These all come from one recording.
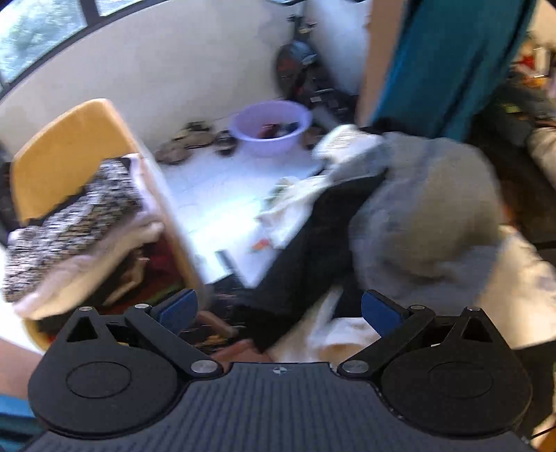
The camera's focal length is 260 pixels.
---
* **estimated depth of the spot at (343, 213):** 39.7 cm
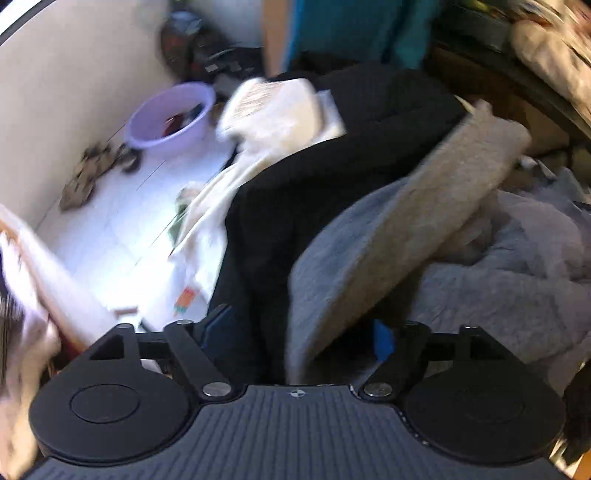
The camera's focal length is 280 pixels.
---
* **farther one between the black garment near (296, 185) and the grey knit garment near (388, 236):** the black garment
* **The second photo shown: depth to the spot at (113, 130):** 130.0 cm
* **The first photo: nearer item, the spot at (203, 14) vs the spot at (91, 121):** the spot at (91, 121)
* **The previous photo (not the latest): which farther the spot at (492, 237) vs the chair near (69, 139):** the chair near (69, 139)
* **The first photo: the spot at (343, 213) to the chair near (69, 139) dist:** 75.3 cm
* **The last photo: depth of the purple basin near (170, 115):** 128.2 cm
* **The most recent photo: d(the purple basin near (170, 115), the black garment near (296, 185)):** 143.2 cm
